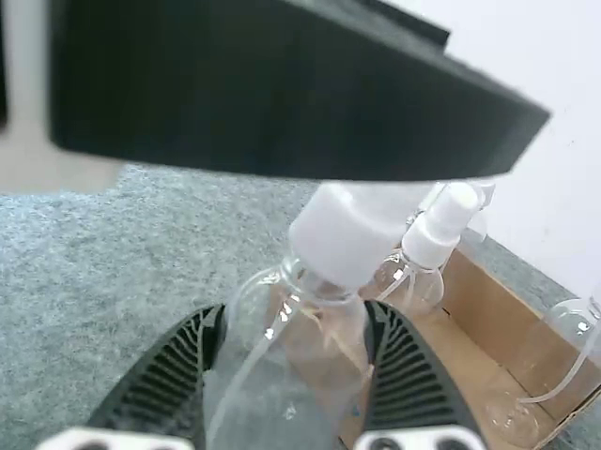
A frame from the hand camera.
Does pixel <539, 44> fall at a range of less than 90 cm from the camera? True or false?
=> True.
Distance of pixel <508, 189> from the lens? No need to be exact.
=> It's roughly 46 cm from the lens.
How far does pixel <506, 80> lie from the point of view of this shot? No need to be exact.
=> 44 cm from the camera.
